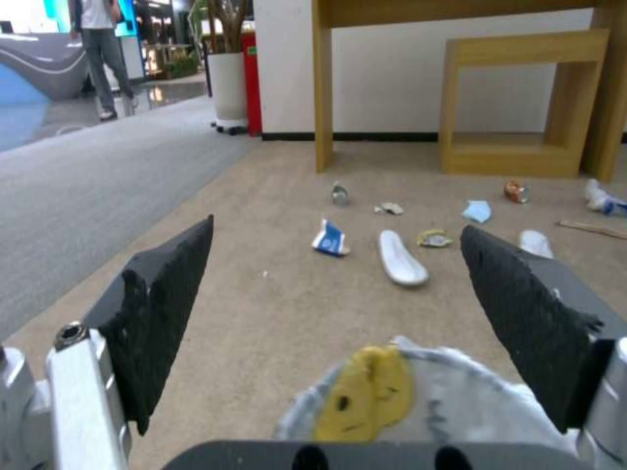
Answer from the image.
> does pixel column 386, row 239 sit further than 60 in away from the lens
nope
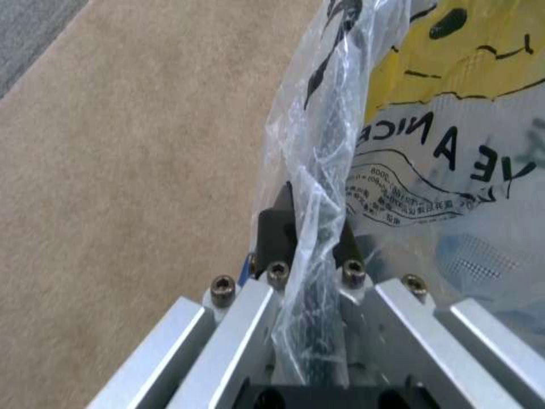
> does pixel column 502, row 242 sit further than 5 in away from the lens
yep
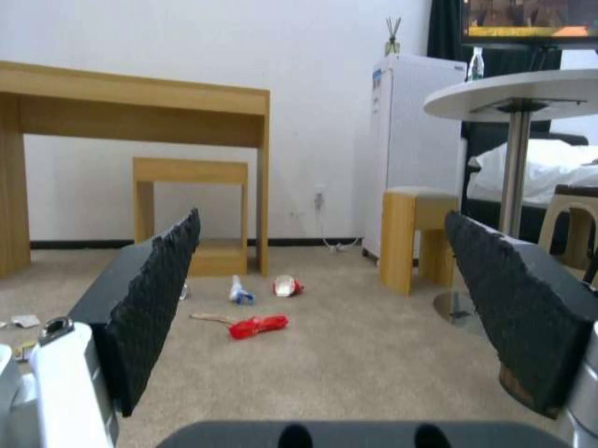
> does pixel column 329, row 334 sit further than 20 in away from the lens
yep
